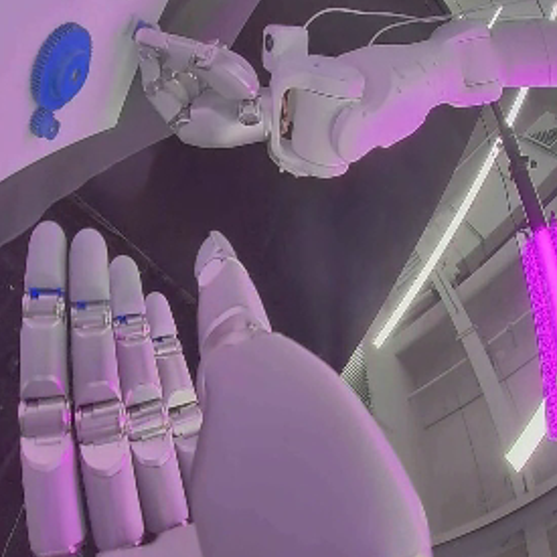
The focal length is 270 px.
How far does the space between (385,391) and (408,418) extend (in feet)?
1.274

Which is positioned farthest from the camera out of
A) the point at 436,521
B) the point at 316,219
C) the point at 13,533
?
the point at 436,521

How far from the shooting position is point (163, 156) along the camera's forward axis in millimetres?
905

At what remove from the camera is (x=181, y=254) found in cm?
104.5

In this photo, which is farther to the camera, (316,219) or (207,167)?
(316,219)

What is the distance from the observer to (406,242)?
1375 millimetres

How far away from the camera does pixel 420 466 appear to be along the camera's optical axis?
6.766 feet

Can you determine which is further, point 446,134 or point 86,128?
point 446,134

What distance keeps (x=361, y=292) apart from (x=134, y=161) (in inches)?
43.90

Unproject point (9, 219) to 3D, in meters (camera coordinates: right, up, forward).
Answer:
(-0.265, 0.066, 0.193)

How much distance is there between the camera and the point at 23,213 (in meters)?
0.215

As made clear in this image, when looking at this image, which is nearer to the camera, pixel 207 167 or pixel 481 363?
pixel 207 167

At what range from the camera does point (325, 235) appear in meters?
1.231

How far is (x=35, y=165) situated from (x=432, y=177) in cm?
156.7

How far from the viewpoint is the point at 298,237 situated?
3.931 ft

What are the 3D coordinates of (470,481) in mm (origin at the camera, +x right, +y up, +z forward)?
(1691, -1232, 1744)

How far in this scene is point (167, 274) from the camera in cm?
103.4

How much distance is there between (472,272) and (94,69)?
3432mm

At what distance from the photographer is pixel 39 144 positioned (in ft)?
0.628

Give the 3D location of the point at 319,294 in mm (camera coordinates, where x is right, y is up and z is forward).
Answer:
(191, -58, 1299)

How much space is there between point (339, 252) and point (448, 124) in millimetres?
854

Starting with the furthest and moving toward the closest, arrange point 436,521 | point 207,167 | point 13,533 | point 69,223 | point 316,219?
1. point 436,521
2. point 316,219
3. point 207,167
4. point 69,223
5. point 13,533

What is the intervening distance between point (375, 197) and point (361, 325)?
523mm
